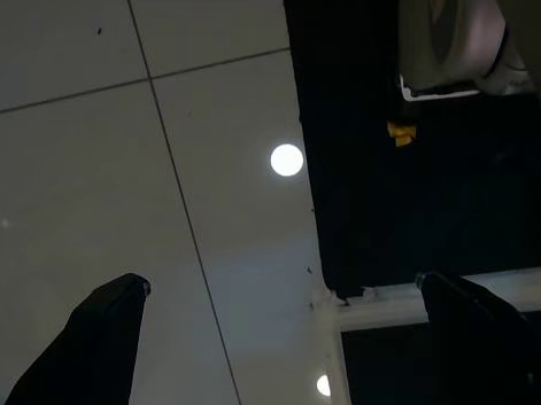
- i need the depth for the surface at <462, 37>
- The depth is 0.244 m.
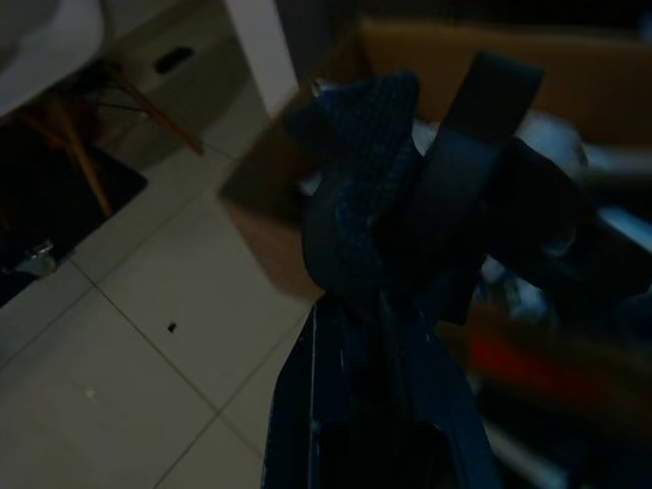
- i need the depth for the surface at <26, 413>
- The depth is 0.833 m.
